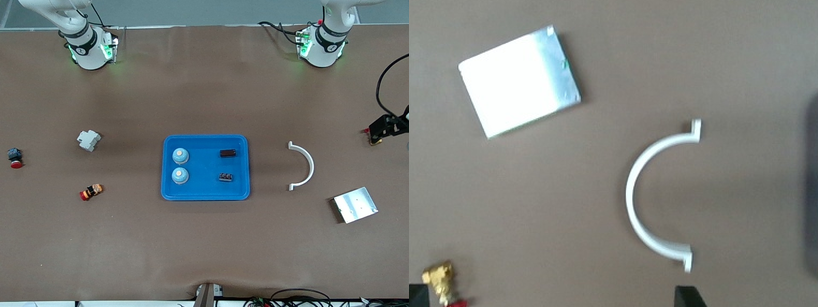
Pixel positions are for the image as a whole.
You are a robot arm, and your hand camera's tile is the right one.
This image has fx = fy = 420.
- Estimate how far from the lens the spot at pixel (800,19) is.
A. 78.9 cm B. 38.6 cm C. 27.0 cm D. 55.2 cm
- D
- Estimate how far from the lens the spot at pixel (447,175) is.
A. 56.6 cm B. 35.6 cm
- A
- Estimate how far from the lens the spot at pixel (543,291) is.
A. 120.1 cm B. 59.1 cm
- B
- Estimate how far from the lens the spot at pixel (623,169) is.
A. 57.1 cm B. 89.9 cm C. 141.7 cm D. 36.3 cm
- A
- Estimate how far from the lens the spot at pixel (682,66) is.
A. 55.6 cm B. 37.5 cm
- A
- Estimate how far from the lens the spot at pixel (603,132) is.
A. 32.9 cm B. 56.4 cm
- B
